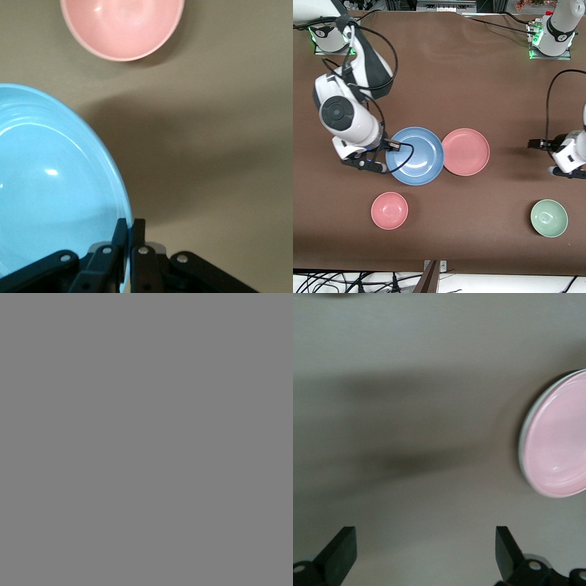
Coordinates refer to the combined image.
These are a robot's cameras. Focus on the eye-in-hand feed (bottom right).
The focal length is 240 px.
By what amount is the point at (x=406, y=573) deeper than the point at (x=527, y=351)? Use centimetres. No need to be exact. Digits only. 8
Give the depth of the pale plate located at (x=524, y=440) relative to the camera. Use centimetres. No need to be exact. Digits only. 32
How do the point at (x=537, y=539) and the point at (x=459, y=377) compare, which is closer to the camera? point at (x=459, y=377)
